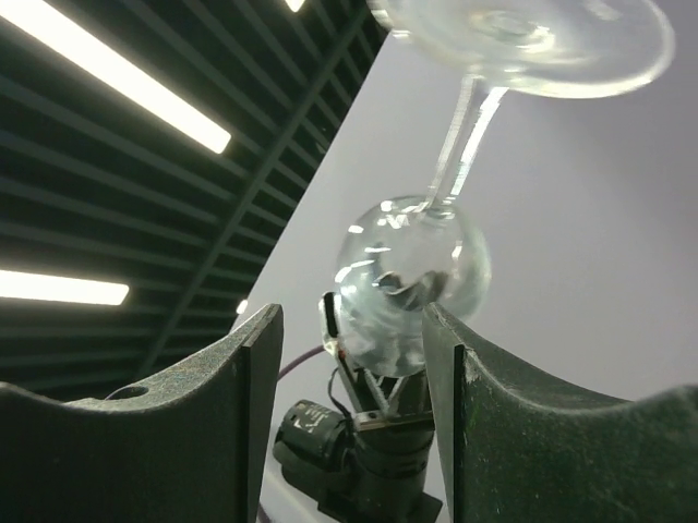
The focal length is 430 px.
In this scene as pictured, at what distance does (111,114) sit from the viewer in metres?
1.523

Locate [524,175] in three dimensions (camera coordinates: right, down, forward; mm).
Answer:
(253, -138, 643)

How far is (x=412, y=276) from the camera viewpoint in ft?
0.571

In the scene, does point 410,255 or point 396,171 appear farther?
point 396,171

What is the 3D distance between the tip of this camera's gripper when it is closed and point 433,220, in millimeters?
48

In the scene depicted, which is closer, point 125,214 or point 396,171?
point 396,171

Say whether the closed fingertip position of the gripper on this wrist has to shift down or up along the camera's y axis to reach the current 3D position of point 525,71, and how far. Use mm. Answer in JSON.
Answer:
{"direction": "up", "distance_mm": 60}

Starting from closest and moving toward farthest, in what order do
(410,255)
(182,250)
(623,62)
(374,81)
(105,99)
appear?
(623,62), (410,255), (374,81), (105,99), (182,250)

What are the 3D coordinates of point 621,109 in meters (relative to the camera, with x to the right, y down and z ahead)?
(0.375, -0.223, 0.599)

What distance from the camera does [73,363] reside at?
2.007 metres

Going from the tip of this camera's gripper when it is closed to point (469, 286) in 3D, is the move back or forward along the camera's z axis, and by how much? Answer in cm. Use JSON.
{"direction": "forward", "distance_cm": 2.1}

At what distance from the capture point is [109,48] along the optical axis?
1.396 metres

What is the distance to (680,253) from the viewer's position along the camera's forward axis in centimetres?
56.1

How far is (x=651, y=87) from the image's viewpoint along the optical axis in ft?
1.925

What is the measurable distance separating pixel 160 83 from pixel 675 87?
1641 mm

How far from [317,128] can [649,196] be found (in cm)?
223.1

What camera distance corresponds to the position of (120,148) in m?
1.616

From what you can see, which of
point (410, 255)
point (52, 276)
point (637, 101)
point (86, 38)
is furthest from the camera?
point (52, 276)

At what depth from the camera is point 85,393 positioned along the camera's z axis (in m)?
2.174

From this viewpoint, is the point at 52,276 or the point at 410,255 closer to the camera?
the point at 410,255

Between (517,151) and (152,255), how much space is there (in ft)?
6.203

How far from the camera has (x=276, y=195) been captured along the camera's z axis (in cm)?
264.1

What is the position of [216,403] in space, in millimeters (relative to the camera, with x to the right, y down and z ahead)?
(-26, 25, 78)

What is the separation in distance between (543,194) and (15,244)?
1716 mm

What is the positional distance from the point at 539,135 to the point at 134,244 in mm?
1844

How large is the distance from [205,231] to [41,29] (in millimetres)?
1191

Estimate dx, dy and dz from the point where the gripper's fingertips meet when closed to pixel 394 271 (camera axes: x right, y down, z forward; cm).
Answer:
(1.7, -1.4, 2.7)
